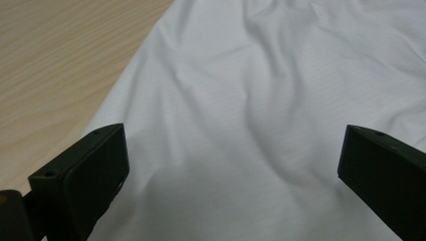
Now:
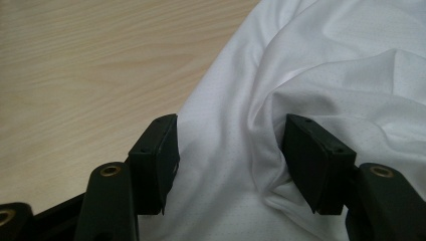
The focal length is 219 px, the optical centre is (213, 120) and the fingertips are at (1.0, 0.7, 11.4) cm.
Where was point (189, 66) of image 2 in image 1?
[72, 136]
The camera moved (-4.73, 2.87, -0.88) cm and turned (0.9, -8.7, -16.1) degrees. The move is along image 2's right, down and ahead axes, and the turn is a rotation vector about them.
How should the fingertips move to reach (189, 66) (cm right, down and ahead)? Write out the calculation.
Same point in image 1: (72, 136)
Lens distortion: small
Without the rotation = (72, 136) rotated by (-0.9, 8.7, 16.1) degrees = (115, 106)
Shift in x = 115 − 189 = -74 px
Pixels from centre = 115 − 213 = -98 px
Depth = (focal length × move right − pixels from centre × move ahead) / shift = (219 × (-4.73) − (-98) × (-0.88)) / (-74) = (-1035.87 − 86.24) / (-74) = -1122.11 / (-74) = 15.2 cm
Right of the camera = (x − centre x) × depth / focal length = (189 − 213) × 15.2 / 219 = -1.7 cm
Down from the camera = (y − centre y) × depth / focal length = (66 − 120) × 15.2 / 219 = -3.7 cm
Offset = (right, down, depth) − fingertips = (-1.7, -3.7, 15.2) − (1.0, 0.7, 11.4) = (-2.7, -4.4, 3.8) cm
Between the fingers? no
